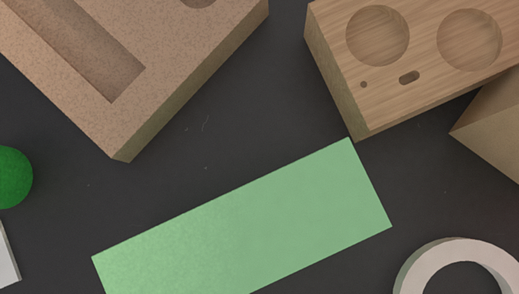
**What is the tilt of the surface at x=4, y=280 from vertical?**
About 90 degrees

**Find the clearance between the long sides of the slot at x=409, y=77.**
About 0.8 cm

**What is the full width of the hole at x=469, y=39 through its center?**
About 4.8 cm

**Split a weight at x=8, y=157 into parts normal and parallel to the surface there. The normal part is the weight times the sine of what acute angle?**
About 0 degrees

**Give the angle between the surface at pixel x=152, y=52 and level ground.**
About 0 degrees

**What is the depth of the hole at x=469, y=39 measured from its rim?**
About 0.9 cm

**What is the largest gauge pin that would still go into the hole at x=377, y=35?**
About 4.7 cm

